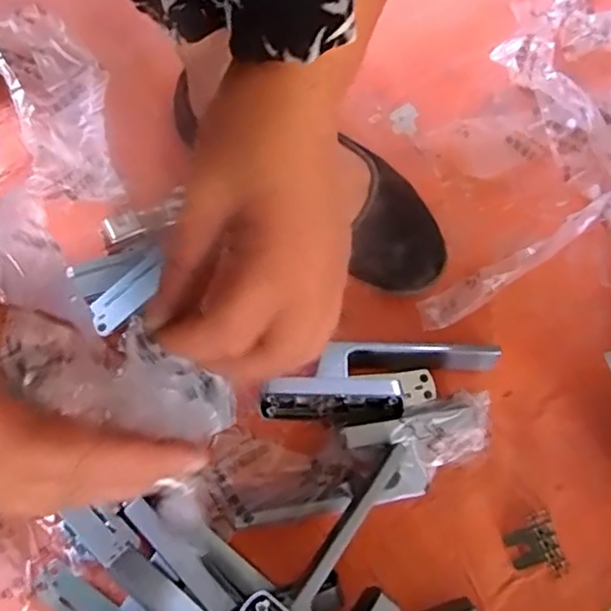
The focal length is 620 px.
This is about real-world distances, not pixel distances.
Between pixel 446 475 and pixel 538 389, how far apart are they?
98 millimetres

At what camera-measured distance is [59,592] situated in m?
0.414

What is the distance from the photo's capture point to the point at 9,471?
0.761 feet

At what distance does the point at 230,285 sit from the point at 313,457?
25.5 centimetres

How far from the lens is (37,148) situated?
0.462m

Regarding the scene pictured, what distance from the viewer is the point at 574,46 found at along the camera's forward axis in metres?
0.536

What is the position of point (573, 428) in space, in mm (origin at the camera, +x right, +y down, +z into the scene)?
(203, 93, 471)

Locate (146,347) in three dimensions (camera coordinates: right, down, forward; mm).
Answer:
(-66, 17, 258)

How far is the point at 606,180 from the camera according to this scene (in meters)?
0.510

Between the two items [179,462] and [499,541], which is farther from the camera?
[499,541]

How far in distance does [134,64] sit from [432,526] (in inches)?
18.62

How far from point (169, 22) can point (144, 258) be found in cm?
20.2

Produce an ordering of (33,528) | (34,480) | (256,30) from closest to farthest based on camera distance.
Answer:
(256,30) < (34,480) < (33,528)

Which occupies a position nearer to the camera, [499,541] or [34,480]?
[34,480]

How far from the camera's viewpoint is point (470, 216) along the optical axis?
0.524m

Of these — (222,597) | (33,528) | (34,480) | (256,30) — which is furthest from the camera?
(33,528)

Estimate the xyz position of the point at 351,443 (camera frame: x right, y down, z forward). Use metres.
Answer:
(0.031, 0.094, 0.425)

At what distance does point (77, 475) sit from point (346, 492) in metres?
0.226

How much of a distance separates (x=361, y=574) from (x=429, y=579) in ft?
0.153

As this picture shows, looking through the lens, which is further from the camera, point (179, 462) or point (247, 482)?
point (247, 482)

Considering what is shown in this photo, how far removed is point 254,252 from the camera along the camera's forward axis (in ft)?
0.735

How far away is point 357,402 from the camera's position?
437mm

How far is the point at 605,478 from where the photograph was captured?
0.459 meters
